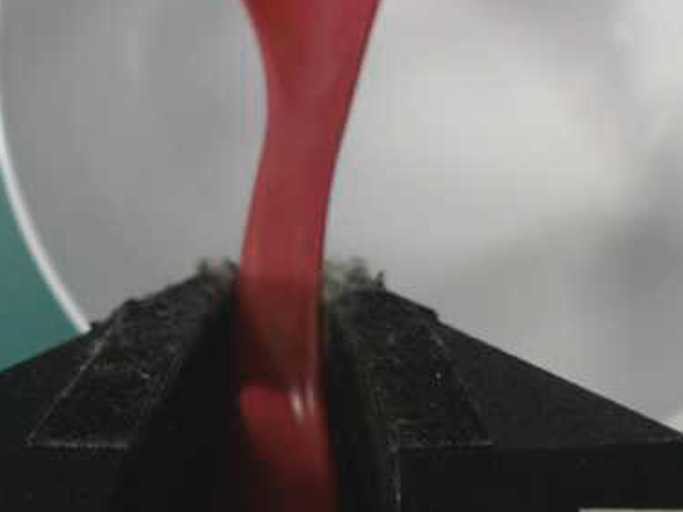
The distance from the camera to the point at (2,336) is 0.291 meters.
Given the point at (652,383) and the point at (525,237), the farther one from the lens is the point at (525,237).
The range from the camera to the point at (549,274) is 0.237 meters.
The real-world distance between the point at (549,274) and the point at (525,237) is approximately 0.010 meters.
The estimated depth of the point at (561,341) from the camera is 0.225 meters.
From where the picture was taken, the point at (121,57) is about 0.231 meters away.
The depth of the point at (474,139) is 0.247 meters.
